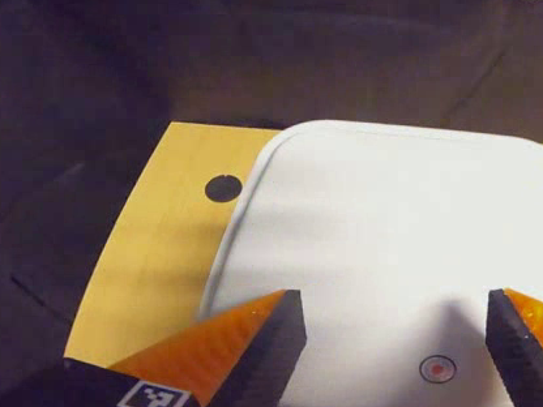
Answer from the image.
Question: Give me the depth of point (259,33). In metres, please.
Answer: 0.460 m

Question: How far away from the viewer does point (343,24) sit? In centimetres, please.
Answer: 42.6 cm

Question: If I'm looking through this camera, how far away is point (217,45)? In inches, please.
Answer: 19.2 in

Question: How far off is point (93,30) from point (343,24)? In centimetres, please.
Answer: 33.7 cm

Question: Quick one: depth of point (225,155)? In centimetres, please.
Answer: 65.8 cm

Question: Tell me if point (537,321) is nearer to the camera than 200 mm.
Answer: Yes

